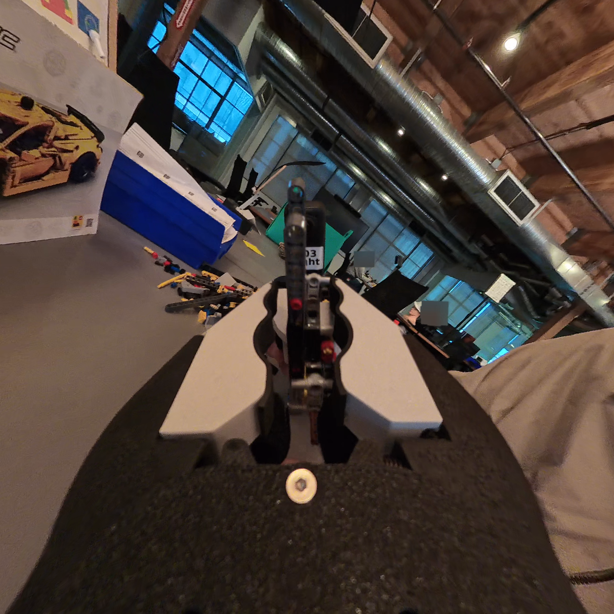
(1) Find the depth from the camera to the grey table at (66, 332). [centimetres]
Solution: 21.8 centimetres
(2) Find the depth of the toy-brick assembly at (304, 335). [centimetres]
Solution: 13.0 centimetres
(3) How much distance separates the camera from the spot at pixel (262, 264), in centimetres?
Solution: 85.9 centimetres
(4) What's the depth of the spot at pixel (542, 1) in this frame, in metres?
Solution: 2.135 metres
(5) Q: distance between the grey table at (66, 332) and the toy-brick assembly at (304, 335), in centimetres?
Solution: 22.1 centimetres
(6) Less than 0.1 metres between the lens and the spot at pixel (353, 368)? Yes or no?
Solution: yes
